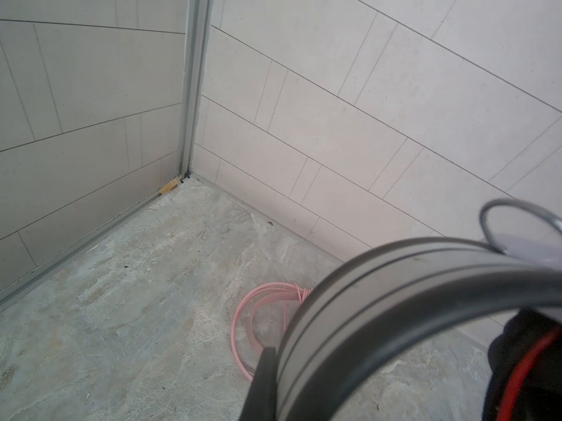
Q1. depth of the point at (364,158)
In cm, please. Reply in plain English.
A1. The photo places the point at (364,158) at a depth of 53 cm.

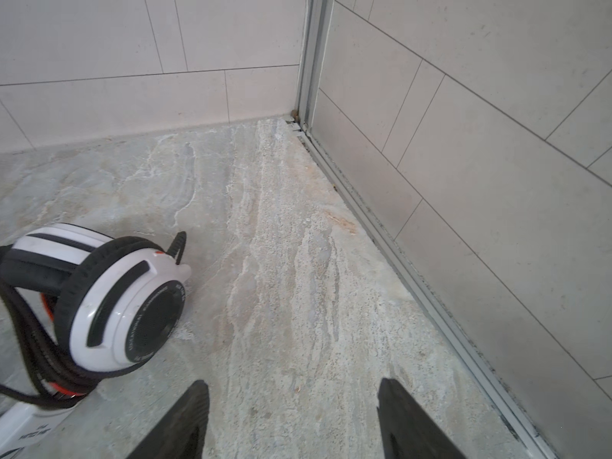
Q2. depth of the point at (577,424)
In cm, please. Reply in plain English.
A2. The photo places the point at (577,424) at a depth of 26 cm.

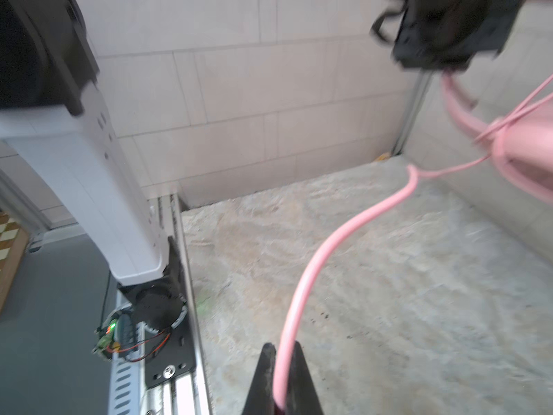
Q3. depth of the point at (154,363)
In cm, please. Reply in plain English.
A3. The photo places the point at (154,363) at a depth of 35 cm.

